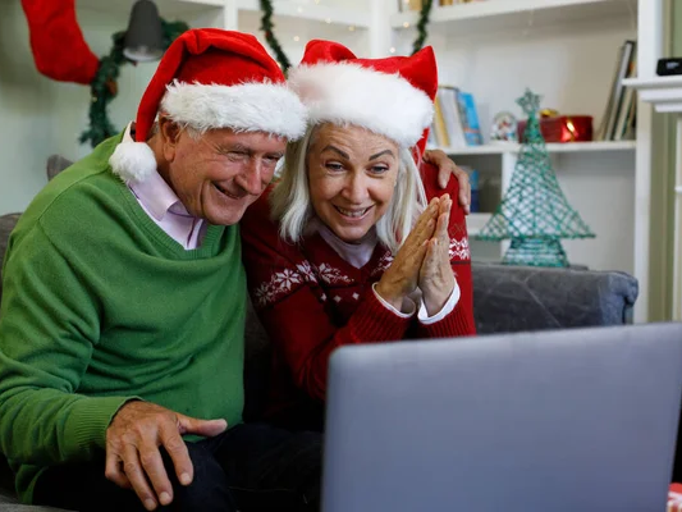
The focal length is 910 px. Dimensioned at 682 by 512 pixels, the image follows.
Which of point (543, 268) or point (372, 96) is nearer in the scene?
point (372, 96)

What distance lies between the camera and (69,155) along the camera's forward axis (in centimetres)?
322

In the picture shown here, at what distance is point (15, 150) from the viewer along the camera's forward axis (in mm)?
3112

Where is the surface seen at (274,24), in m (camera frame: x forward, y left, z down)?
(3.49, 0.25, -0.88)

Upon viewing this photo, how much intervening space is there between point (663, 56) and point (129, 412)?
102 inches

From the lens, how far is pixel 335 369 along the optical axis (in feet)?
2.22

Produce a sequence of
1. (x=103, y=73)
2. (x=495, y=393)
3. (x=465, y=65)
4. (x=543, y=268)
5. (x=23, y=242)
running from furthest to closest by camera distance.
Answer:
(x=465, y=65) → (x=103, y=73) → (x=543, y=268) → (x=23, y=242) → (x=495, y=393)

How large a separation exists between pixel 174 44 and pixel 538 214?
1.68m

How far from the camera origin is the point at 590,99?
3511 millimetres

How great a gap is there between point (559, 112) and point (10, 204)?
6.83 feet

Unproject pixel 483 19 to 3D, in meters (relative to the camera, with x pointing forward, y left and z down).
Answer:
(3.56, -0.55, -0.92)

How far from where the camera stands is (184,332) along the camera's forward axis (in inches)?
53.3

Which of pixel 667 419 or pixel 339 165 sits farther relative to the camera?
pixel 339 165

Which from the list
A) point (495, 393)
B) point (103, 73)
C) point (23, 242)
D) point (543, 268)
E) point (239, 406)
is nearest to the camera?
point (495, 393)

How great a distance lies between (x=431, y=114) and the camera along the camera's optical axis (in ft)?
5.35

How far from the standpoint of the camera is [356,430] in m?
0.69

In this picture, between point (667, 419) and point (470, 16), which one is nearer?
point (667, 419)

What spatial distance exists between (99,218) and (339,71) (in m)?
0.53

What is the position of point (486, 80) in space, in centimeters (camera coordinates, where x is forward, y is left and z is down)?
(381, -61, -73)

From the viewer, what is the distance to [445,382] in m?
0.71

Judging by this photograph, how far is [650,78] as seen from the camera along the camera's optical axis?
272 cm

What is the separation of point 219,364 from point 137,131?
0.38 meters

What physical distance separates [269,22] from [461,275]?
2.00 metres
